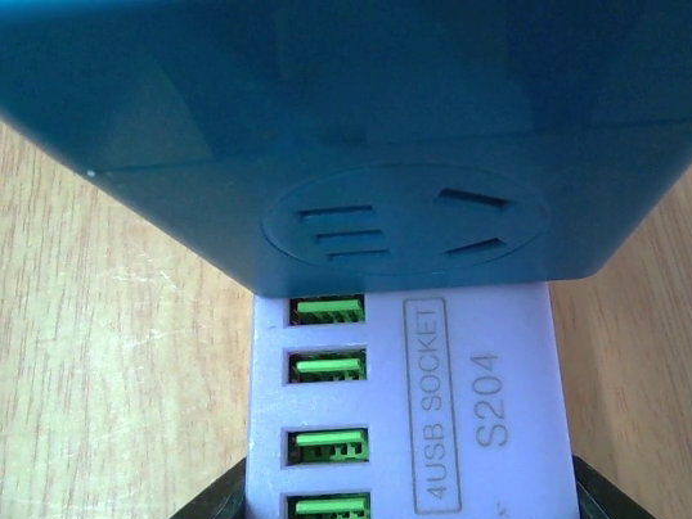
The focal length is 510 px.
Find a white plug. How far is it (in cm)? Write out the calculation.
Pixel: (409, 475)
Edges: (248, 450), (570, 450)
Size in pixels = 570 - 248 = 322 px
Physical size ≈ 4.9 cm
Depth = focal length × physical size / size in pixels = 510 × 4.9 / 322 = 7.8 cm
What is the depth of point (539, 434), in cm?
7.6
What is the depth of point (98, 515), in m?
0.10
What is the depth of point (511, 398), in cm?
7.7
